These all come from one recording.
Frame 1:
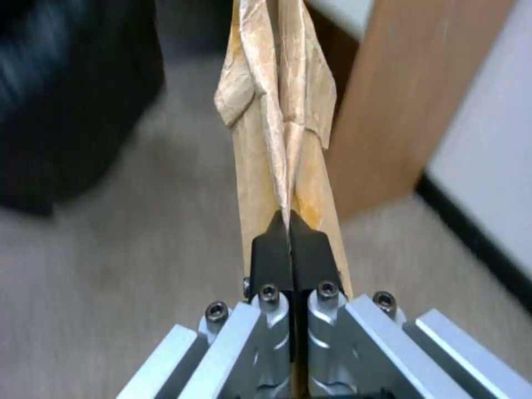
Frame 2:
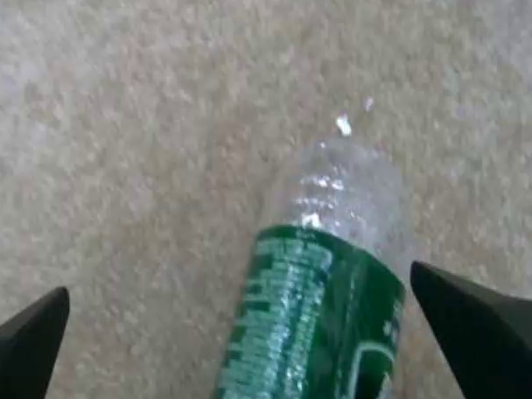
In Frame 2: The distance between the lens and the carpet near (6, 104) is 8in.
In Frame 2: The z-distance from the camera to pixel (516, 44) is 11in.
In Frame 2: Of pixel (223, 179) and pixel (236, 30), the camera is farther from pixel (236, 30).
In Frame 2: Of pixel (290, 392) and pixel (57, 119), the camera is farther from pixel (57, 119).
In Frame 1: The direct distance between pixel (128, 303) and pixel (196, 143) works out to 13in.
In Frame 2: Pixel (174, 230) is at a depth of 8in.
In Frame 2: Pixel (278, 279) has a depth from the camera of 6in.
